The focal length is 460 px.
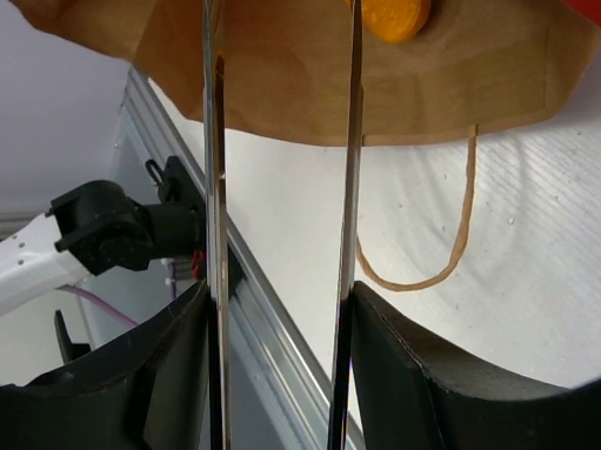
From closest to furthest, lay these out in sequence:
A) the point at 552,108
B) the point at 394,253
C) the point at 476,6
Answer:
1. the point at 552,108
2. the point at 476,6
3. the point at 394,253

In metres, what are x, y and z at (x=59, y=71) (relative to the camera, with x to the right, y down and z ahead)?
(-0.331, -0.212, 0.614)

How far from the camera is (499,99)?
0.782 ft

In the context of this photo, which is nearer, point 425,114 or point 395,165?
point 425,114

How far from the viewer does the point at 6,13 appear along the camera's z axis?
0.530 m

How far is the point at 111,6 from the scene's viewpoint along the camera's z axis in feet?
0.867

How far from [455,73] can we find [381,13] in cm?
5.8

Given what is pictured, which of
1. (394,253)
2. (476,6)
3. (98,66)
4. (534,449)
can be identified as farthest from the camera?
(98,66)

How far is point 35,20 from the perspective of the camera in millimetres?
249

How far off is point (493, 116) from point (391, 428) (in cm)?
19.3

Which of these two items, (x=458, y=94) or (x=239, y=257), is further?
(x=239, y=257)

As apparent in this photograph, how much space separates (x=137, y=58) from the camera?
26.7 centimetres

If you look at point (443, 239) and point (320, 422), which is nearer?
point (443, 239)

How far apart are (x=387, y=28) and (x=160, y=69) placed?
141 mm

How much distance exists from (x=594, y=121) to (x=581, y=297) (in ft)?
0.290

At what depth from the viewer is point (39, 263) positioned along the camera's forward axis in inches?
16.55

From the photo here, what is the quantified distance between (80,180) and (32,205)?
86 millimetres

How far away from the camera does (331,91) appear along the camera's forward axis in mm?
315

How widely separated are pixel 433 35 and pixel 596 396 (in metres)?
0.275

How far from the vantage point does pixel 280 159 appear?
1.386 feet

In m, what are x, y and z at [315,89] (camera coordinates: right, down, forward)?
(0.010, -0.094, 0.318)

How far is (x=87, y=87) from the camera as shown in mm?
655

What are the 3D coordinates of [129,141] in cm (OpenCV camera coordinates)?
(-26.3, -12.8, 69.8)
